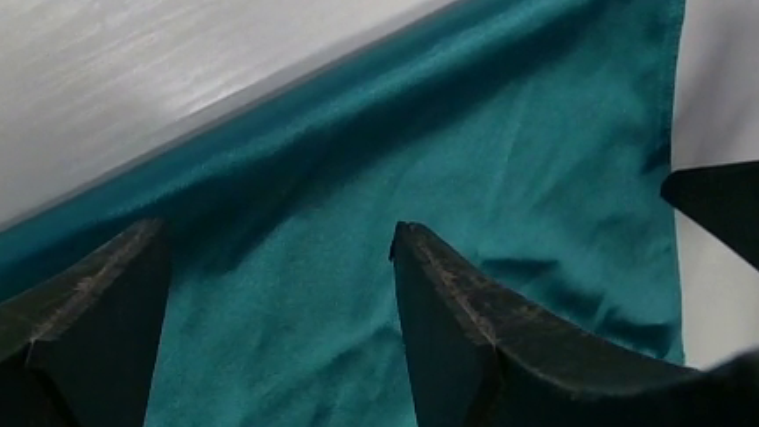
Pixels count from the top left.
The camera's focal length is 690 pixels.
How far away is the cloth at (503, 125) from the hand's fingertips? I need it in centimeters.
About 12.2 centimeters straight-line.

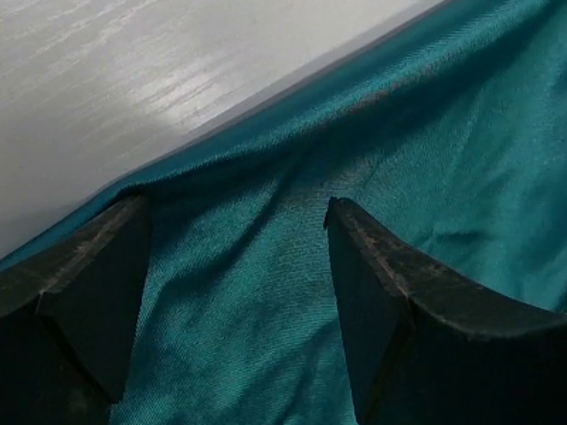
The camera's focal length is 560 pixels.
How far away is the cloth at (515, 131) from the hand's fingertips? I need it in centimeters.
About 14.5 centimeters straight-line.

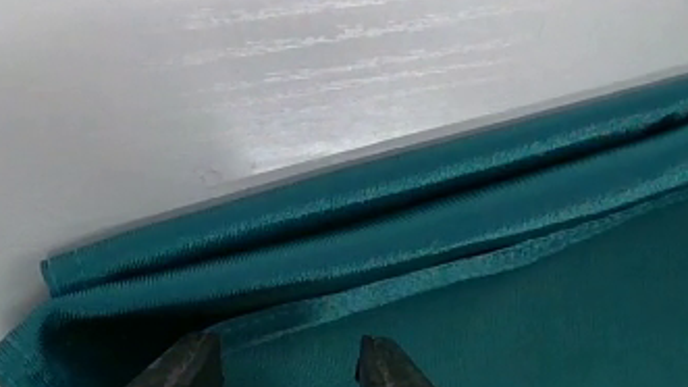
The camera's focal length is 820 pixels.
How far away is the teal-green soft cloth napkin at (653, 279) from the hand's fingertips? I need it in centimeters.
About 10.8 centimeters straight-line.

